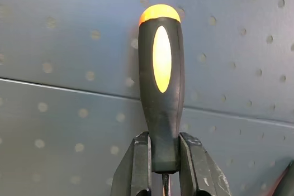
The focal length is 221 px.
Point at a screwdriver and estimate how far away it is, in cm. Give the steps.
Location: (161, 83)
Edge pixels: (144, 111), (182, 110)
Apparent span = √((182 − 144)² + (111 − 110)²) = 38 px
Actual span ≈ 2.0 cm
Depth = focal length × actual span / apparent span = 221 × 2.0 / 38 = 11.6 cm
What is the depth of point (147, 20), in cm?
10.9
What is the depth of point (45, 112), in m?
0.14
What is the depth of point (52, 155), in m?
0.15
